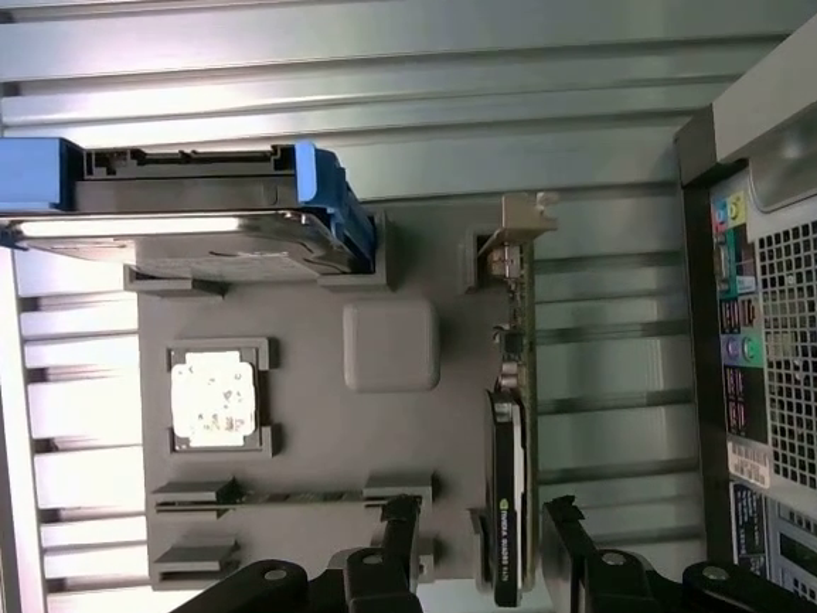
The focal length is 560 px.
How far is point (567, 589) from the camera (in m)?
0.113
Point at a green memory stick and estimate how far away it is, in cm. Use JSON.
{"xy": [298, 496], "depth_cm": 29.9}
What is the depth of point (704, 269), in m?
0.296
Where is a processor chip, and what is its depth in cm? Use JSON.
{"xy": [213, 395], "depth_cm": 29.0}
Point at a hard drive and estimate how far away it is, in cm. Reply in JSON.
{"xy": [183, 234], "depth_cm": 16.5}
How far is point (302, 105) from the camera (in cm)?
31.1
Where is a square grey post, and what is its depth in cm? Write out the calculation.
Location: (390, 346)
Endpoints: (343, 349), (437, 344)
Size in the image = √((437 - 343)² + (349 - 344)²) = 94 px
Real size ≈ 2.9 cm
Depth = focal length · real size / size in the image = 560 · 2.9 / 94 = 17.3 cm
